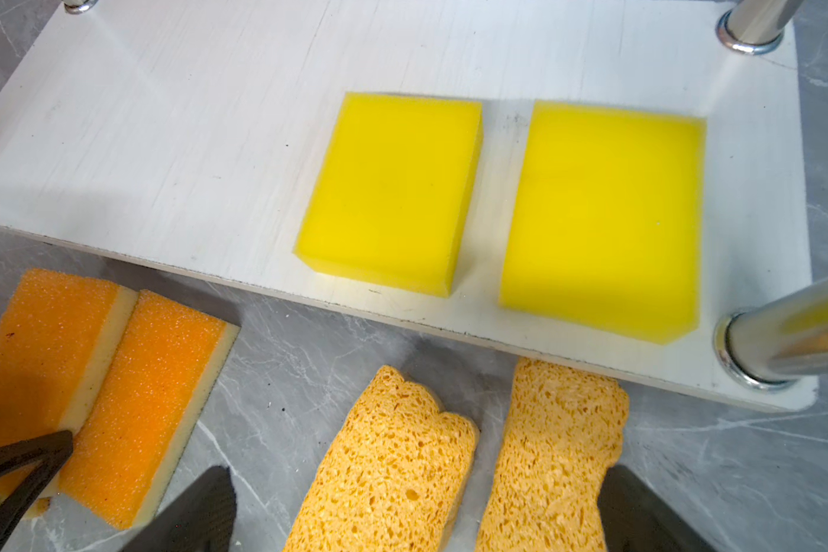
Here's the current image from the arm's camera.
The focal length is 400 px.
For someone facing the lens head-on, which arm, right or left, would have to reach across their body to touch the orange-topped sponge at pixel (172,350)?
left
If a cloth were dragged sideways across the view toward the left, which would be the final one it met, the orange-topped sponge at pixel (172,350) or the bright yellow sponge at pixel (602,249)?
the orange-topped sponge
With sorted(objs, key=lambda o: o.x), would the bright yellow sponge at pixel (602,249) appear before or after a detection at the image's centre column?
after
